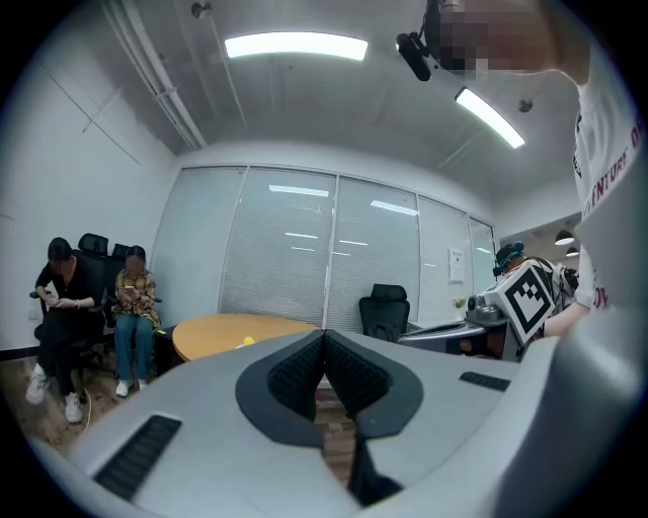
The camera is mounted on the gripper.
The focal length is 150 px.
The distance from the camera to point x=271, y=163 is 5.4 feet.
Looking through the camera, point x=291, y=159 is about 5.5 feet away.
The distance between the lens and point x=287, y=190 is 5.3 feet.
